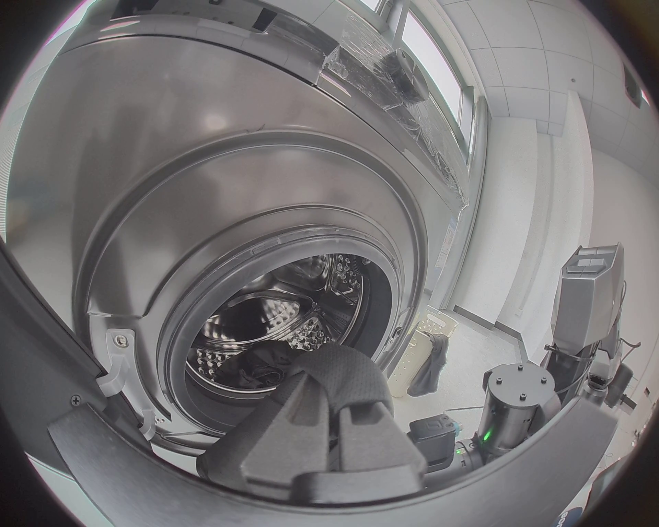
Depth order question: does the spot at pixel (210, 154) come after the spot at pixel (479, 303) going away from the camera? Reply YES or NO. NO
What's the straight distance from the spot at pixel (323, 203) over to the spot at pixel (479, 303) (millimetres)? 2395
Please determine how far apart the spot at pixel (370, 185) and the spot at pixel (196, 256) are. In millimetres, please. 158
